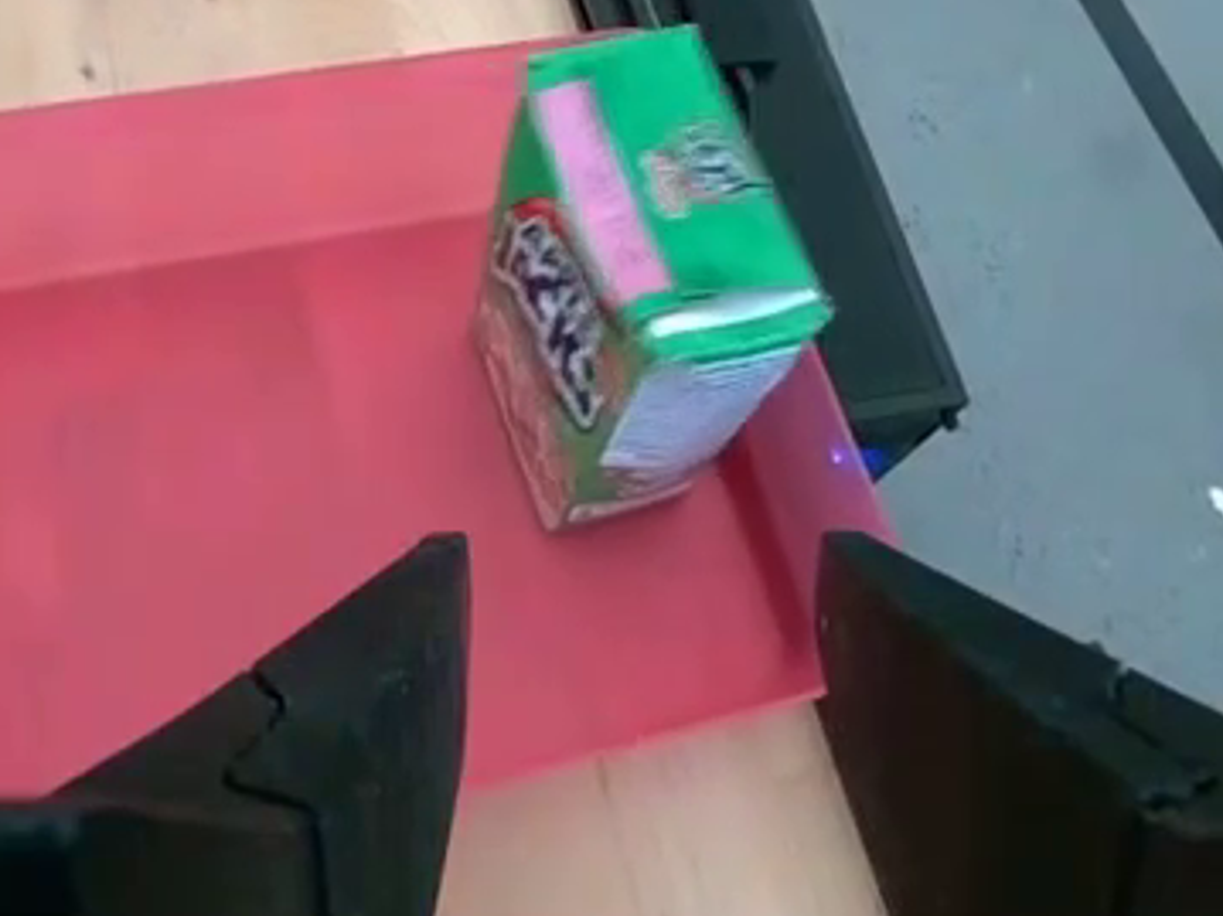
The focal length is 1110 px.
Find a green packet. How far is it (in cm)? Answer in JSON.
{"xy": [652, 311], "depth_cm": 20.8}
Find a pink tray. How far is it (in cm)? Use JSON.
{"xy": [93, 413], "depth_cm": 31.5}
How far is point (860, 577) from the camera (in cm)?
9.5
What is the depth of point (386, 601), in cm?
8.8
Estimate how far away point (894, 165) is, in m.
1.50
